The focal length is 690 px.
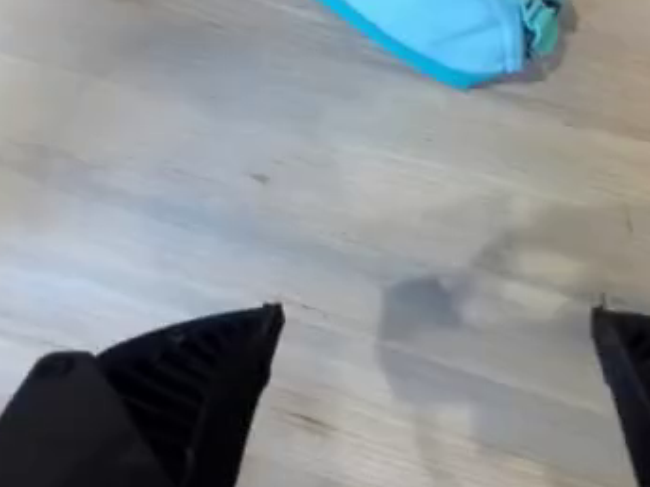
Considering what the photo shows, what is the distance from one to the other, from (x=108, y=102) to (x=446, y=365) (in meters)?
0.244

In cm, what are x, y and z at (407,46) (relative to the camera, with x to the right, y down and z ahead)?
(4.1, -9.9, 34.5)

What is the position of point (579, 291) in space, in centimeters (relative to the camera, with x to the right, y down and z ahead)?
(13.5, 2.6, 35.4)

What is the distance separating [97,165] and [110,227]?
0.037 meters

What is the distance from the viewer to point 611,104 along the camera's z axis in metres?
0.346

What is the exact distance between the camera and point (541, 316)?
0.360 meters

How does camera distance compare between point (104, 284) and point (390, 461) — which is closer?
point (390, 461)

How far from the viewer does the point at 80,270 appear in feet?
1.416

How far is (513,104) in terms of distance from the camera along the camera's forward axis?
0.360m

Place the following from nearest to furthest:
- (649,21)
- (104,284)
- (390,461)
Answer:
(649,21), (390,461), (104,284)

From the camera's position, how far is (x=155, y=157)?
41.6 centimetres

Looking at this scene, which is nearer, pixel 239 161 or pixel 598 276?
pixel 598 276

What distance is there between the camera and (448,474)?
1.240ft

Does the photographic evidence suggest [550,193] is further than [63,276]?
No

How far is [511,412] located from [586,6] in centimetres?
22.1

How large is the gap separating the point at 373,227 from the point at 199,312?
11.3 cm

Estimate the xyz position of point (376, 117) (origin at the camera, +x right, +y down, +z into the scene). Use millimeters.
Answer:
(29, -69, 380)

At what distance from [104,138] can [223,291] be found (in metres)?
0.112

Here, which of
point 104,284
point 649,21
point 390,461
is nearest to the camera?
point 649,21

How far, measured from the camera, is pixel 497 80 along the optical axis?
0.362 metres

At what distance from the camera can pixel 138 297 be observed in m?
0.423

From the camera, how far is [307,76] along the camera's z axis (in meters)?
0.390

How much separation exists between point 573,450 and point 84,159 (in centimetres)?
32.3
